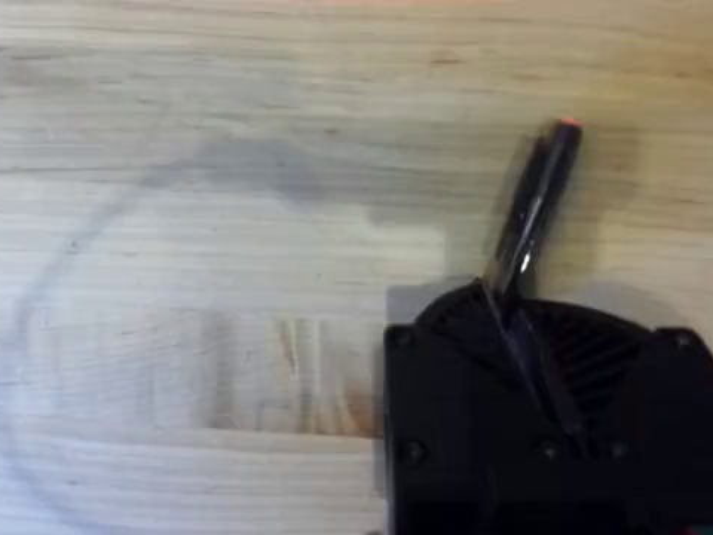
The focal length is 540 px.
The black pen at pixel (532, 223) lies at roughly 21 centimeters from the camera.
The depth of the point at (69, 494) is 22 centimeters.
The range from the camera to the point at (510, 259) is 21 centimeters.
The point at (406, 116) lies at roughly 21 centimeters from the camera.
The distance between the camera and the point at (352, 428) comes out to 21 centimeters.
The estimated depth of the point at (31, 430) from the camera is 21 centimeters.
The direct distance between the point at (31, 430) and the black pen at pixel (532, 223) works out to 21 centimeters.
